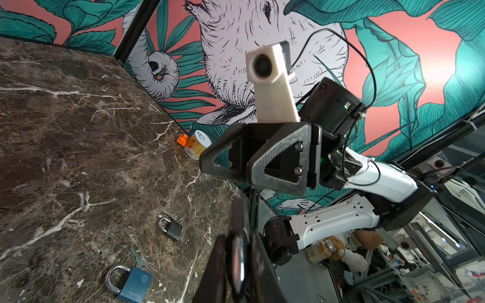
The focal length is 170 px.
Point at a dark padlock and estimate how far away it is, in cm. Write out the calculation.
Position in the image: (174, 230)
Endpoints: (159, 220), (180, 234)
Size in pixels = √((180 − 159)² + (234 − 220)²) = 25 px
Real size ≈ 5.3 cm
Depth = focal length × real size ÷ size in pixels = 170 × 5.3 ÷ 25 = 36.0 cm
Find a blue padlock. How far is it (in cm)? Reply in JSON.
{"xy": [139, 283], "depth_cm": 25.7}
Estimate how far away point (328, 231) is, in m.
0.401
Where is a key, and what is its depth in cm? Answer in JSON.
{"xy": [140, 261], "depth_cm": 28.7}
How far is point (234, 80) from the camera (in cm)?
64.2
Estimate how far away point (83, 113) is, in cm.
38.1
